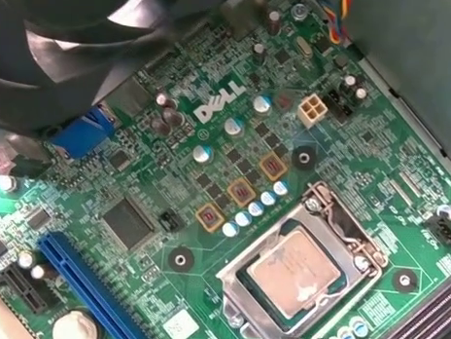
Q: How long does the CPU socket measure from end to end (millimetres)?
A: 75
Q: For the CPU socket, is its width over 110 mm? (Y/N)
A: N
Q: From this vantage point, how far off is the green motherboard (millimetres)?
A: 182
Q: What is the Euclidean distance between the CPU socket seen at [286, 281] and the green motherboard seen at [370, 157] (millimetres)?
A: 70
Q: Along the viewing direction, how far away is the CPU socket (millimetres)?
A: 172
